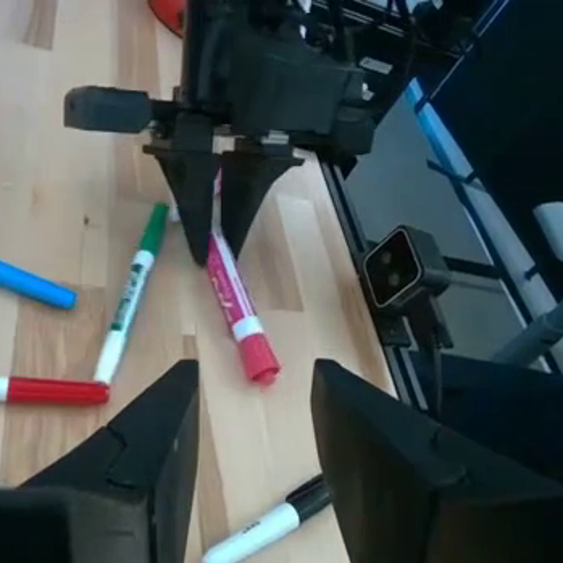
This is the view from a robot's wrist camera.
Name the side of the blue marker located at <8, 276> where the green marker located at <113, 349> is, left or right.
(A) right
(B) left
A
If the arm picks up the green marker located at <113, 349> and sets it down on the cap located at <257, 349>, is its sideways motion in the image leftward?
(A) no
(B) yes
A
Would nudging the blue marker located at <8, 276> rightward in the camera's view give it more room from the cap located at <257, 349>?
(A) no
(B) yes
A
